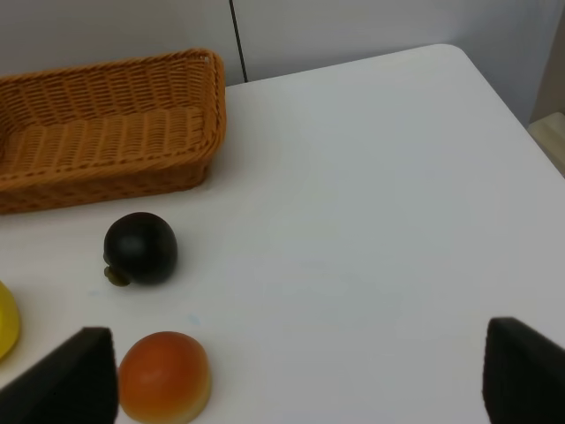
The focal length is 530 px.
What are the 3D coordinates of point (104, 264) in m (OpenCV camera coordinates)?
(-0.161, 0.045, 0.489)

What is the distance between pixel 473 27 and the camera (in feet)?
2.11

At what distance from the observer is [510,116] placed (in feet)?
1.82

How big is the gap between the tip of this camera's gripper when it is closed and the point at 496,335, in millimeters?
45

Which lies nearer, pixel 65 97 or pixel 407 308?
pixel 407 308

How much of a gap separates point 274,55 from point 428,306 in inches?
14.57

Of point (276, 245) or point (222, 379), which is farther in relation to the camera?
point (276, 245)

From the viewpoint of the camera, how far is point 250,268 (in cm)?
46.5

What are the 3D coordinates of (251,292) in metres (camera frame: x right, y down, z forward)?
(-0.025, 0.065, 0.449)

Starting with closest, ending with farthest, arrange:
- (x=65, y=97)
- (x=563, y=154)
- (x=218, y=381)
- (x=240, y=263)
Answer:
1. (x=218, y=381)
2. (x=240, y=263)
3. (x=65, y=97)
4. (x=563, y=154)

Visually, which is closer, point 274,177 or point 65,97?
point 274,177

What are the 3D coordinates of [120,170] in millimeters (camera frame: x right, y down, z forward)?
(-145, -40, 482)

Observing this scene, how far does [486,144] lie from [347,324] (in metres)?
0.25

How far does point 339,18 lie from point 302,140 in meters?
0.16

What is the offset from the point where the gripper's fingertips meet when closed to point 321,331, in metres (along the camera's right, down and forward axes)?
(0.027, 0.060, 0.297)

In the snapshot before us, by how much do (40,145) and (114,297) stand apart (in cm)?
24.9

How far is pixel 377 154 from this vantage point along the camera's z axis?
21.33 inches

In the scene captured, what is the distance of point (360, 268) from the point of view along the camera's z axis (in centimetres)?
45.1

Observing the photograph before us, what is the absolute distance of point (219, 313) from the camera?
0.44m

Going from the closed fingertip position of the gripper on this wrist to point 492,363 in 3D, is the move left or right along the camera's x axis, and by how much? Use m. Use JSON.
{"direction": "right", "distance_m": 0.045}

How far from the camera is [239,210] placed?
513 mm

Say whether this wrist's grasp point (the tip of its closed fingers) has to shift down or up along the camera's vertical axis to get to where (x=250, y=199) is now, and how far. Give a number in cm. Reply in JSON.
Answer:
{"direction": "up", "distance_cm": 4.7}

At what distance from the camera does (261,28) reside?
61.9 cm

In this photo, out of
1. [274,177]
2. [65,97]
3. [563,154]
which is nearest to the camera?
[274,177]

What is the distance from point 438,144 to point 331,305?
21.6cm

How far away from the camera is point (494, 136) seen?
53.8cm

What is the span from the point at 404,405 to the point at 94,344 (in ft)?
1.00
